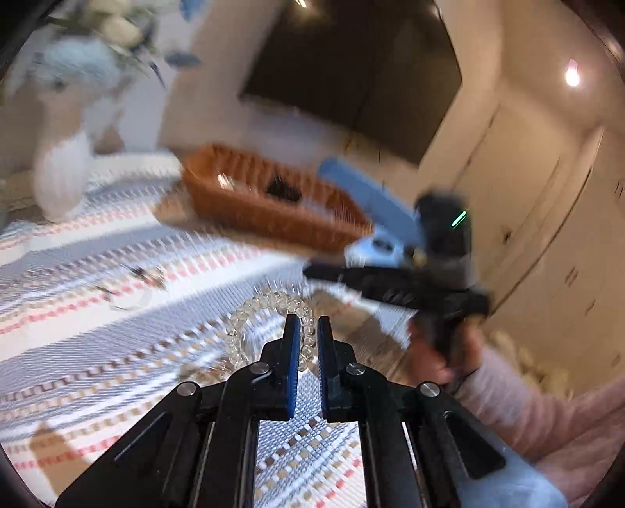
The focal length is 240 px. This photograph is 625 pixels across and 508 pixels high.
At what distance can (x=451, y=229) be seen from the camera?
16.4cm

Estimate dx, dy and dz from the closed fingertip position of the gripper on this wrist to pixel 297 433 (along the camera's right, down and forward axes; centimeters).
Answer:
(-1.0, 10.2, 2.3)

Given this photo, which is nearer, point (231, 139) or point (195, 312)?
point (195, 312)

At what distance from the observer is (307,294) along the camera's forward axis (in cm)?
28.6

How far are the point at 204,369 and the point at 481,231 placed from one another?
2.559 metres

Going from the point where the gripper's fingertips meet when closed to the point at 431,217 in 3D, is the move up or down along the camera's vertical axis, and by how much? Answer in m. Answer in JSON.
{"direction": "up", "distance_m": 0.073}

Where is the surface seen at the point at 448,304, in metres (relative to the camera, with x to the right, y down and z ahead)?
(0.105, 0.034, 0.159)

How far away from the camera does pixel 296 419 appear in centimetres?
16.4

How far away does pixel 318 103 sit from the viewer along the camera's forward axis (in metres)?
0.399

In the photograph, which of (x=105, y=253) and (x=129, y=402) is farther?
(x=105, y=253)

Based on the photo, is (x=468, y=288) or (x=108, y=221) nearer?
(x=468, y=288)

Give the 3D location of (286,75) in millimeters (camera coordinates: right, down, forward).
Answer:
(-38, -305, 310)

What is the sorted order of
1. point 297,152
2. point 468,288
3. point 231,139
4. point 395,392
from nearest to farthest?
point 395,392 < point 468,288 < point 231,139 < point 297,152

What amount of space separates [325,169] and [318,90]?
0.285 metres

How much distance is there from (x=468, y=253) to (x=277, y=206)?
212mm

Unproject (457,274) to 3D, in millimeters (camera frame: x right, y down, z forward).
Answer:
(117, 11, 166)

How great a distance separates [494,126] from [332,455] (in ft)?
8.973

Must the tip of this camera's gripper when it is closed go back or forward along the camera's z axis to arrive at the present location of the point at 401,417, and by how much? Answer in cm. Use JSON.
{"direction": "back", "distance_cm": 6.8}

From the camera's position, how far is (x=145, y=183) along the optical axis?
304 millimetres

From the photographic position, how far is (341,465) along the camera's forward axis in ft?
0.460

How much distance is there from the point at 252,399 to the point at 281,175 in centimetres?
41.9

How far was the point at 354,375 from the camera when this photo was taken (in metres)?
0.078

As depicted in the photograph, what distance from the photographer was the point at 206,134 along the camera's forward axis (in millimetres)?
400

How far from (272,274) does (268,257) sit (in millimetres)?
30

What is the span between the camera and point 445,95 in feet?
2.256

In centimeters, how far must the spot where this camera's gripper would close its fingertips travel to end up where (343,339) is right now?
13.9

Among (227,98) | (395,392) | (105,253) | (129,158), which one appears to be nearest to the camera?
(395,392)
